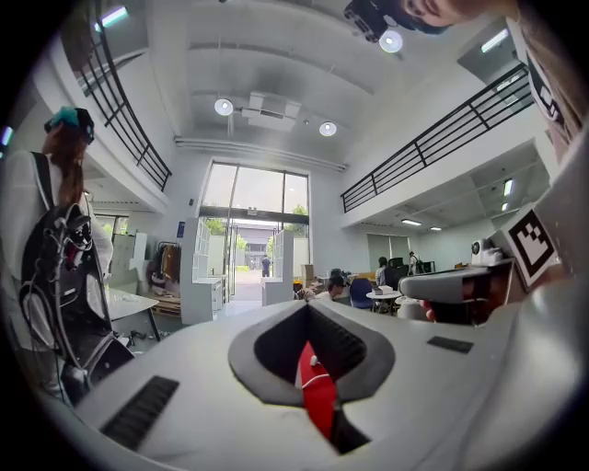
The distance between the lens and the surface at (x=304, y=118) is 296 centimeters.
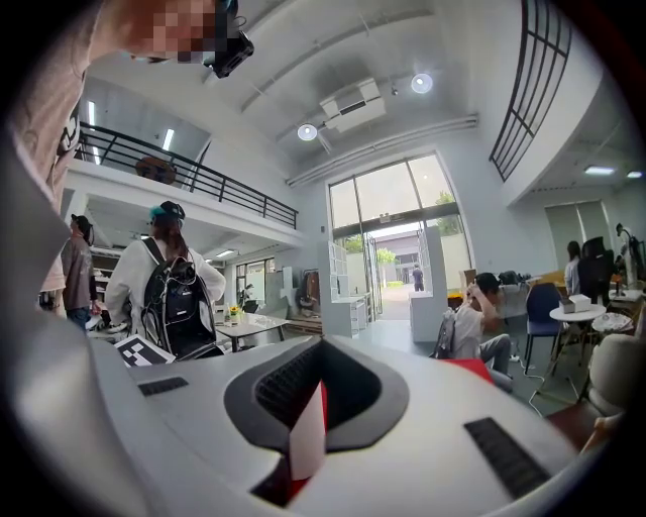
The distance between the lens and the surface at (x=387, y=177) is 323 centimeters.
